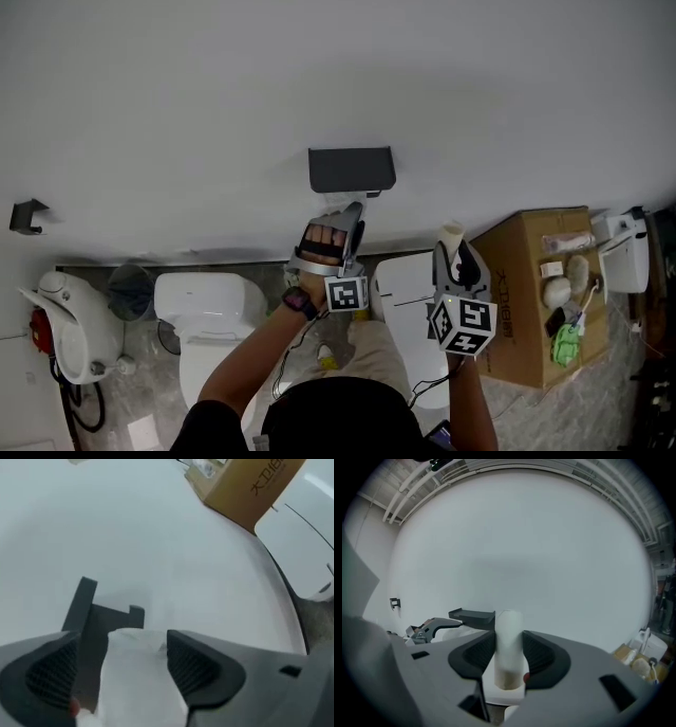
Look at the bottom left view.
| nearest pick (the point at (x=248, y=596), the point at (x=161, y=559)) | the point at (x=161, y=559) |
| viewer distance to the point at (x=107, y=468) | 45.1 cm |
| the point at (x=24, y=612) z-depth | 14.3 cm |
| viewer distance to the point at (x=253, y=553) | 72.1 cm |
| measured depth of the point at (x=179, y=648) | 8.7 cm |
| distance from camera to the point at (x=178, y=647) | 8.7 cm |
